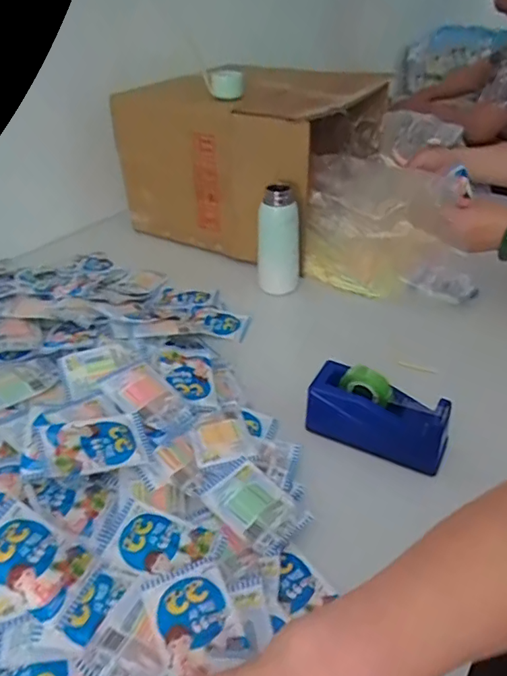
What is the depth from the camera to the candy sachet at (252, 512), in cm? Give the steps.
Edge pixels: (203, 469), (288, 543)
Physical size parallel to the image plane ≈ 10.9 cm
Size in the image = √((288 − 203)² + (543 − 469)²) = 113 px
Focal length ≈ 520 px
Distance from the camera = focal length × physical size ÷ size in the image = 520 × 10.9 ÷ 113 = 50.2 cm
